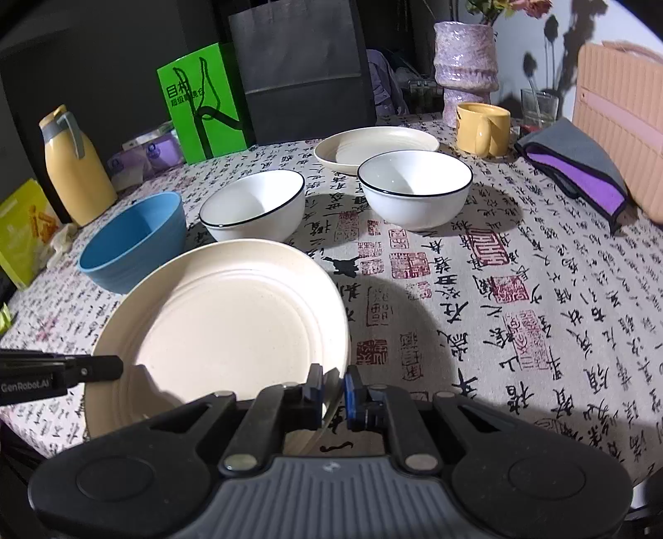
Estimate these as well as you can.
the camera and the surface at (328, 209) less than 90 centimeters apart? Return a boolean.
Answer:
True
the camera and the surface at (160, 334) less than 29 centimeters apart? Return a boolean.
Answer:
True
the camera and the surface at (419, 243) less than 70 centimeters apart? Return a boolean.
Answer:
True
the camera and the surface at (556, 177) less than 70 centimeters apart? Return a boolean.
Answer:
True
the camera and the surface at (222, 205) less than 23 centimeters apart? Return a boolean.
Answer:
False
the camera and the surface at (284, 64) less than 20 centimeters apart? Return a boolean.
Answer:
False
